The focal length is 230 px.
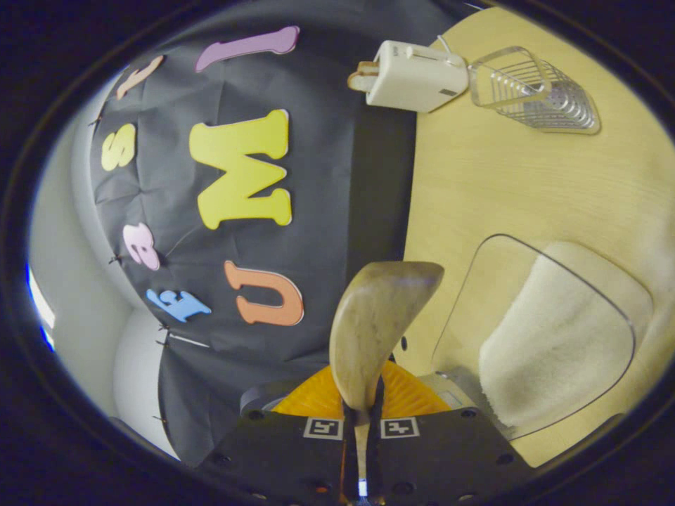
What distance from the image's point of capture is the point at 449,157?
0.420 meters

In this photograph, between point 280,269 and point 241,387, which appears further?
point 241,387

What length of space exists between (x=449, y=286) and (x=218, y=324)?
3.235 ft

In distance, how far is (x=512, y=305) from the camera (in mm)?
257

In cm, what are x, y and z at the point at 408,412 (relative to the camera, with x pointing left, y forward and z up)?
(-2.8, 7.1, -7.5)

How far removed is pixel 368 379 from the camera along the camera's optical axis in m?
0.083

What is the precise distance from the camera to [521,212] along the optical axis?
0.248m

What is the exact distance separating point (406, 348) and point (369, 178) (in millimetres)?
621

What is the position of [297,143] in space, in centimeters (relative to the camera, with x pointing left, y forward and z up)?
(10.8, 53.9, 32.7)

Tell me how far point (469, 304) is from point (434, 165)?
37.1cm

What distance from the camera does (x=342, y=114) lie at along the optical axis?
498mm

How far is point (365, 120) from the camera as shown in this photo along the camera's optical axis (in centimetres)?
51.1

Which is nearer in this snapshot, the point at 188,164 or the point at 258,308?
the point at 188,164

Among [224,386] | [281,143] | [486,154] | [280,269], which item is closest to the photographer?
[486,154]

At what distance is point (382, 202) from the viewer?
65.0cm

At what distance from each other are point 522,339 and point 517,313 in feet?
0.146

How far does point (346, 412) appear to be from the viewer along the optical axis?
0.074 metres

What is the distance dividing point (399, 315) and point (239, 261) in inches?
30.07

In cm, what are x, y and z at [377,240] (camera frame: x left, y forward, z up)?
(-12.7, 71.7, 4.6)

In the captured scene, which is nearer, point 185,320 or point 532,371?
point 532,371

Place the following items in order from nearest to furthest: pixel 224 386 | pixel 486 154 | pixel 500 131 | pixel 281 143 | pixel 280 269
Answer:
pixel 500 131 < pixel 486 154 < pixel 281 143 < pixel 280 269 < pixel 224 386

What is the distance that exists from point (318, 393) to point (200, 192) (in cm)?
71.5

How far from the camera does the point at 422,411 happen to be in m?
0.070
